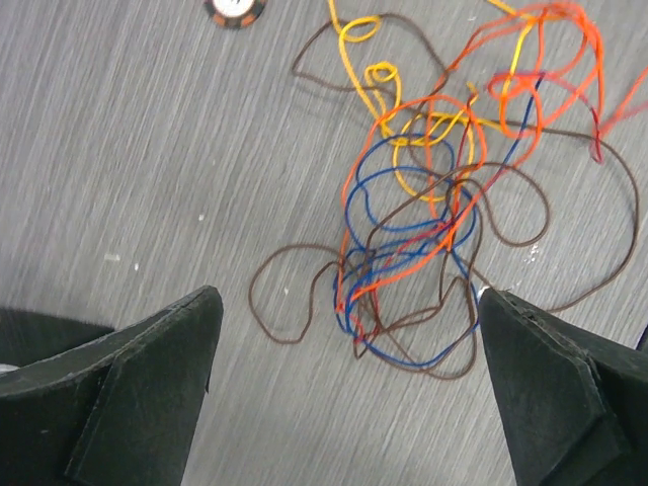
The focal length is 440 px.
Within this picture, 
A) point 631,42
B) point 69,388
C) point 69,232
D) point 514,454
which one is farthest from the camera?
point 69,232

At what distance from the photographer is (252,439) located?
0.298 metres

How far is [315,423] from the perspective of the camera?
290mm

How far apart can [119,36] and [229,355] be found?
219mm

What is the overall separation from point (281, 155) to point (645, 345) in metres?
0.257

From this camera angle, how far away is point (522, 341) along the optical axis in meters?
0.108

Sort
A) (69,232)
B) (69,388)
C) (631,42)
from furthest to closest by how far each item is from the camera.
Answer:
(69,232) > (631,42) > (69,388)

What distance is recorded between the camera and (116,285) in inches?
12.06

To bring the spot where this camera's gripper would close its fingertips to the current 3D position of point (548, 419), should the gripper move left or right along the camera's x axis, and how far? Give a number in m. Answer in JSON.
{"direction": "right", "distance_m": 0.039}

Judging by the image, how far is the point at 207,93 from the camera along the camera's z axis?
28.8 centimetres

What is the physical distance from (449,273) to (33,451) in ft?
0.778

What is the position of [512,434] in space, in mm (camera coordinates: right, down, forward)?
(52, 53, 115)

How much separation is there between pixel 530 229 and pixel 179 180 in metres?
0.226

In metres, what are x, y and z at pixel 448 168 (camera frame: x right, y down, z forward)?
(0.077, -0.046, 0.265)

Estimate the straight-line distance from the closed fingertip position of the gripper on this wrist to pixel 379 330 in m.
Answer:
0.138

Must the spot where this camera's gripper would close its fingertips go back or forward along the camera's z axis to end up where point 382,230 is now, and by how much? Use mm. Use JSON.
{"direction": "forward", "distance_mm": 126}

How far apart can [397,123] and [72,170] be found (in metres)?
0.217

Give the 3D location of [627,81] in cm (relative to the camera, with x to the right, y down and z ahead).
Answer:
(18.2, -9.7, 24.5)

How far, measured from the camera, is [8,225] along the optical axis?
31.6cm

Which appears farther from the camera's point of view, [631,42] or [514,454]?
[631,42]

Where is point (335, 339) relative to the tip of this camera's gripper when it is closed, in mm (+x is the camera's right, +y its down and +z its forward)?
(-3, 44, 135)

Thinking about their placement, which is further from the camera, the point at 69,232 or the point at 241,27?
the point at 69,232

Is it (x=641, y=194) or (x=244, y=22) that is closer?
(x=641, y=194)

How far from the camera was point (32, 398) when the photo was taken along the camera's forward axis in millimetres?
66

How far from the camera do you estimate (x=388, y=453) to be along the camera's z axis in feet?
0.930

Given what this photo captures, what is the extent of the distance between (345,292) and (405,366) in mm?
61

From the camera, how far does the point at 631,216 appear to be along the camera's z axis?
9.80 inches
